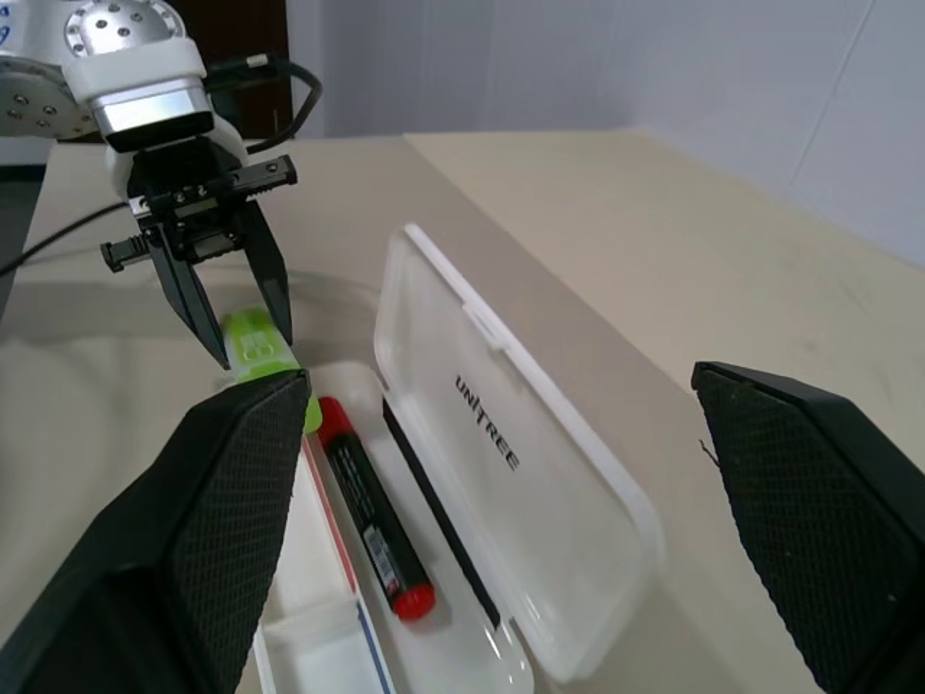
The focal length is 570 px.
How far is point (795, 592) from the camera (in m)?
0.073
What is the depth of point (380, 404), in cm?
28.7
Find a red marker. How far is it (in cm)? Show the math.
Position in the image: (367, 515)
Edges: (353, 517), (387, 500)
Size in pixels = √((387 − 353)² + (517 − 500)²) = 38 px
Actual size ≈ 1.5 cm
Distance from the camera = focal length × actual size ÷ size in pixels = 570 × 1.5 ÷ 38 = 22.5 cm
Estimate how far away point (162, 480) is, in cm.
6.3
